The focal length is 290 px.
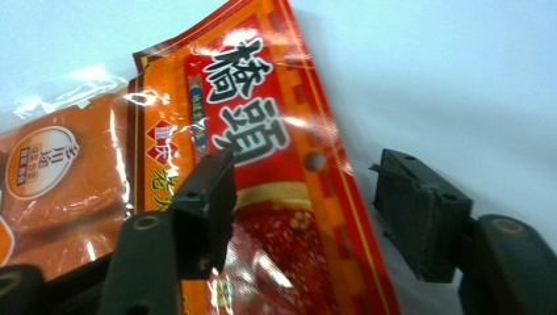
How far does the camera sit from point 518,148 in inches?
4.30

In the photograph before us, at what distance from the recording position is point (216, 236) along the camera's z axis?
74 mm

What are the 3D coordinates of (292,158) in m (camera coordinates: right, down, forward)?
(0.005, 0.000, 0.106)

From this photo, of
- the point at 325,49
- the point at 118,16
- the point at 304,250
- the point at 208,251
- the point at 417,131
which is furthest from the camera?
the point at 118,16

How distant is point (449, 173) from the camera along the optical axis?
11.1cm

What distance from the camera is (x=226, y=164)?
84 mm

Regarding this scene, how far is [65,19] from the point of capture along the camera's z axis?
203 millimetres

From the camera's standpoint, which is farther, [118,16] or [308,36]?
[118,16]

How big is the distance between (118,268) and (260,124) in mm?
75

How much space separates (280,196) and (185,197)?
0.041 metres

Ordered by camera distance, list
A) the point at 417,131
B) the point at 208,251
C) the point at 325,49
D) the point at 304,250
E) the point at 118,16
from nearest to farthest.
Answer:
the point at 208,251 → the point at 304,250 → the point at 417,131 → the point at 325,49 → the point at 118,16

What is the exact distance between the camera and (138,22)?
18.5cm

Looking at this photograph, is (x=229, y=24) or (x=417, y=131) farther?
(x=229, y=24)

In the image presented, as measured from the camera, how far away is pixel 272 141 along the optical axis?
0.364 ft

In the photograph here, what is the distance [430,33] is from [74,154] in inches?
6.83

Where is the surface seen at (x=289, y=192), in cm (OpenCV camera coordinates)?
(0.4, 1.2, 10.1)

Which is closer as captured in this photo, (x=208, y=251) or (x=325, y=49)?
(x=208, y=251)

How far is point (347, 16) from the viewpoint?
0.150 meters

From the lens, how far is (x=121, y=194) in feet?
0.383

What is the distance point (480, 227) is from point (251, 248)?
6.6 cm

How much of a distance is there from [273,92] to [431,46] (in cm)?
7.9

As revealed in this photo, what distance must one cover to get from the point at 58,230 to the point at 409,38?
0.176 metres

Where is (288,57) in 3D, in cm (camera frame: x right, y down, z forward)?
(0.5, -4.4, 12.5)
